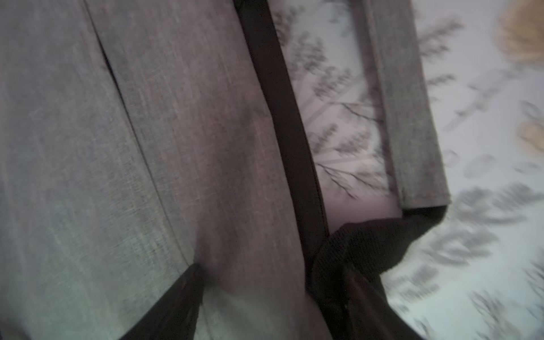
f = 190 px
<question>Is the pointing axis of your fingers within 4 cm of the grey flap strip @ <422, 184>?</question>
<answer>No</answer>
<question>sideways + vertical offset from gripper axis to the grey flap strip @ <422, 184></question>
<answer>6.9 cm to the right and 4.3 cm up</answer>
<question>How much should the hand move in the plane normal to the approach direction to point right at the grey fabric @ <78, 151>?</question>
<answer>10.0 cm to the left and 5.1 cm up</answer>
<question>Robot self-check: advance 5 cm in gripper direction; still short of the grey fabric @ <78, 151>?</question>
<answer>No</answer>
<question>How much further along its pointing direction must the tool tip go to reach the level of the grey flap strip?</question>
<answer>1.3 cm</answer>
